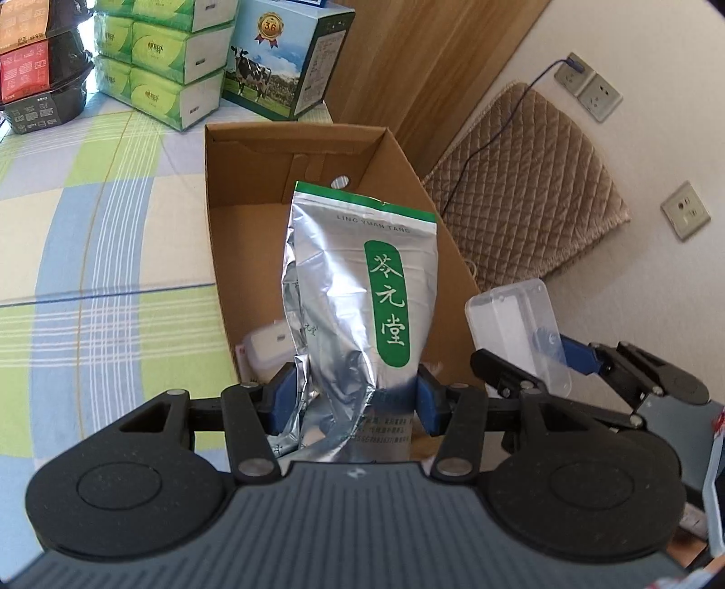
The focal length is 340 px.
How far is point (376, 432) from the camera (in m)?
0.123
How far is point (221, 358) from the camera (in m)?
0.317
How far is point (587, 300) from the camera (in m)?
0.617
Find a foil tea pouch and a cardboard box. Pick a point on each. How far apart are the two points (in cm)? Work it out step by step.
Foil tea pouch: pixel (361, 258), depth ≈ 14.5 cm
Cardboard box: pixel (285, 48), depth ≈ 39.1 cm
Offset across the image ≈ 35.0 cm
Depth offset = 39.1 − 14.5 = 24.6 cm
Total distance = √(offset across the image² + depth offset²) = √(35.0² + 24.6²) = 42.8 cm
